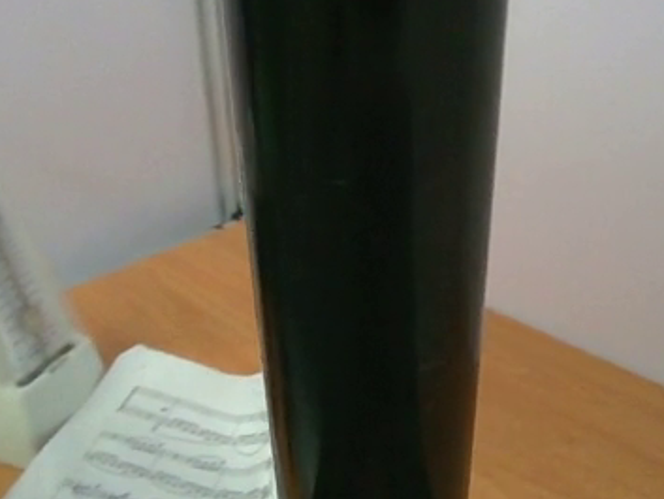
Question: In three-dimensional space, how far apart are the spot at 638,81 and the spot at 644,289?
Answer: ~16.2 cm

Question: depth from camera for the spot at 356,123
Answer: Close to 5.4 cm.

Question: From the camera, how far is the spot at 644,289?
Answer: Close to 58.0 cm.

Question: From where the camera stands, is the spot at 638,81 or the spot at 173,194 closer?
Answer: The spot at 638,81 is in front.

